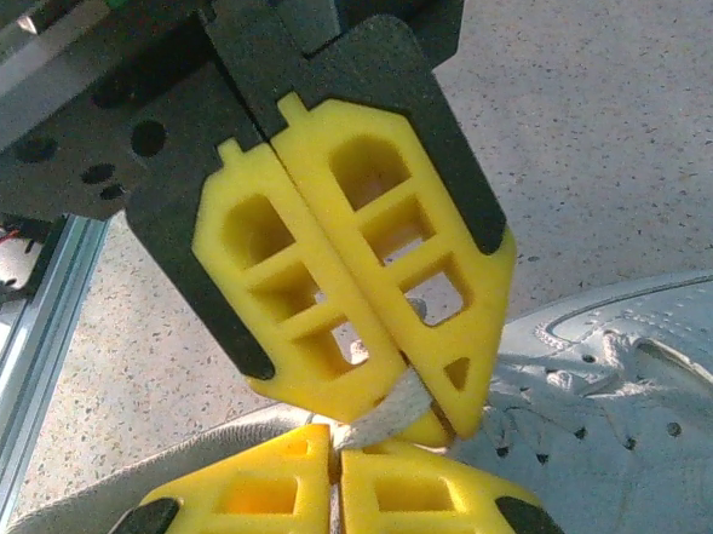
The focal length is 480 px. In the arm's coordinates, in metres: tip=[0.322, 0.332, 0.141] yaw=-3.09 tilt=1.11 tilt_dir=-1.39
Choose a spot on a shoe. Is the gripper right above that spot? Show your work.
Shoe: at (617, 375)
Going straight down, the gripper lands at: (334, 448)
Error right in the image ≈ 0.073 m
Error up in the image ≈ 0.031 m
Image right, in the arm's axes = (cos(yaw), sin(yaw)) = (cos(-3.09), sin(-3.09)) = (-0.999, -0.052)
Image up, in the arm's axes = (-sin(yaw), cos(yaw)) = (0.052, -0.999)
Move = error right × image right + error up × image up = 0.073 × (-0.999, -0.052) + 0.031 × (0.052, -0.999) = (-0.071, -0.035) m
Goal = tip + move = (0.322, 0.332) + (-0.071, -0.035) = (0.251, 0.297) m
Distance to move = √((-0.071)² + (-0.035)²) = 0.079 m
Lined up (within 0.02 m)? 0.079 ≥ 0.02, so no
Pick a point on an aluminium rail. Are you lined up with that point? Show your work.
Aluminium rail: at (11, 339)
Going straight down, the gripper lands at: (334, 448)
Error right in the image ≈ -0.276 m
Error up in the image ≈ 0.136 m
Image right, in the arm's axes = (cos(yaw), sin(yaw)) = (cos(-3.09), sin(-3.09)) = (-0.999, -0.052)
Image up, in the arm's axes = (-sin(yaw), cos(yaw)) = (0.052, -0.999)
Move = error right × image right + error up × image up = -0.276 × (-0.999, -0.052) + 0.136 × (0.052, -0.999) = (0.283, -0.122) m
Goal = tip + move = (0.322, 0.332) + (0.283, -0.122) = (0.605, 0.210) m
Distance to move = √(0.283² + (-0.122)²) = 0.308 m
Lined up (within 0.02 m)? 0.308 ≥ 0.02, so no
